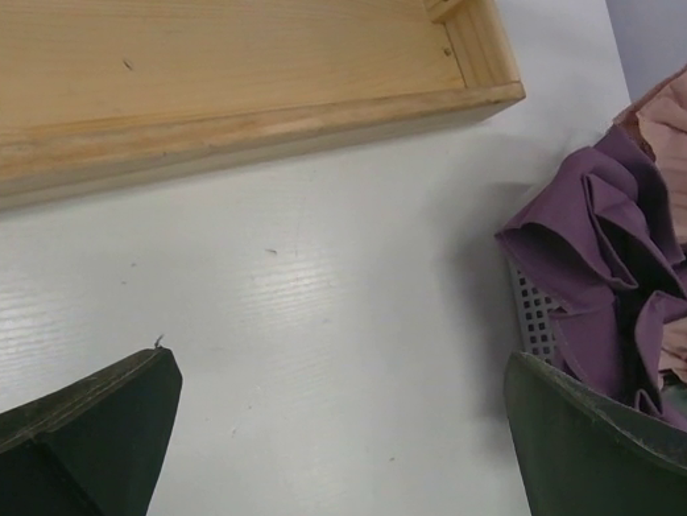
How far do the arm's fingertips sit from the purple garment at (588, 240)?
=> Around 30.8 cm, I'd say.
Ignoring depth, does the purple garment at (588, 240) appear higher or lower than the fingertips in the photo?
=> The purple garment at (588, 240) is higher in the photo.
